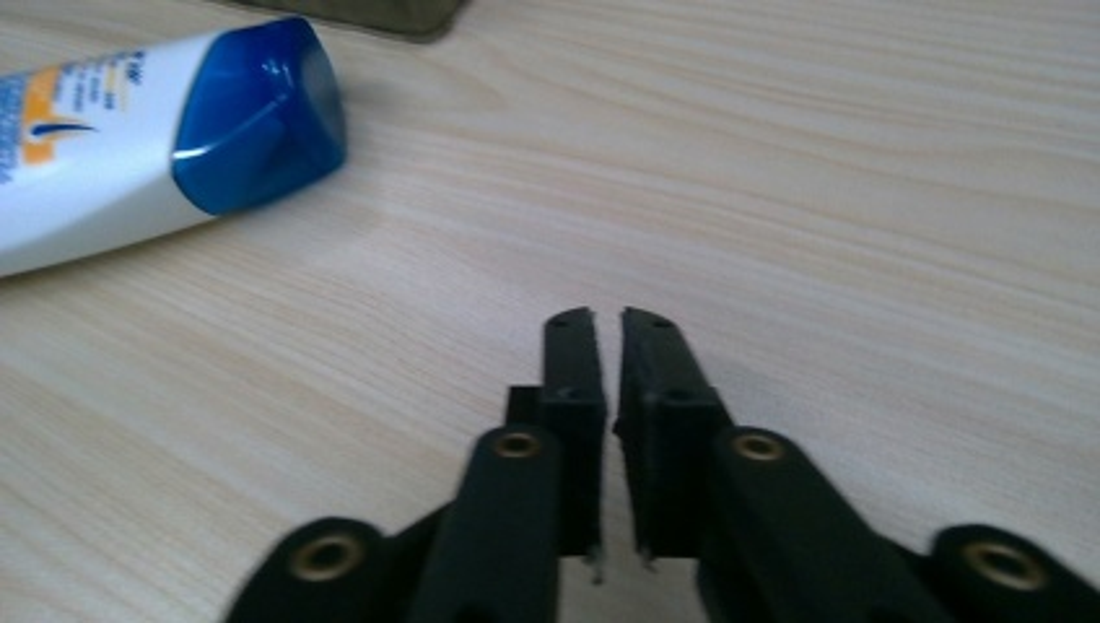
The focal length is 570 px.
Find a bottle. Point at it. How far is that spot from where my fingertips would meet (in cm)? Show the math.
Where the fingertips would meet: pixel (593, 344), depth ≈ 11.2 cm
Bottle: pixel (167, 136), depth ≈ 14.3 cm
Forward = object depth − fingertip depth = 14.3 − 11.2 = 3.1 cm
Right of the fingertips ≈ -10.6 cm
Down from the fingertips ≈ -5.1 cm
Total distance = √(forward² + right² + down²) = √(3.1² + (-10.6)² + (-5.1)²) = 12.2 cm
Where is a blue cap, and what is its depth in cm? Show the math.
Pixel: (260, 141)
Edges: (180, 133), (337, 97)
Apparent span = √((337 − 180)² + (133 − 97)²) = 161 px
Actual span ≈ 4.4 cm
Distance = focal length × actual span / apparent span = 570 × 4.4 / 161 = 15.6 cm
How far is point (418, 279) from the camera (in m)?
0.15
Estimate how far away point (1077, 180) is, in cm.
14.4
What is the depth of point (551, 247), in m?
0.15
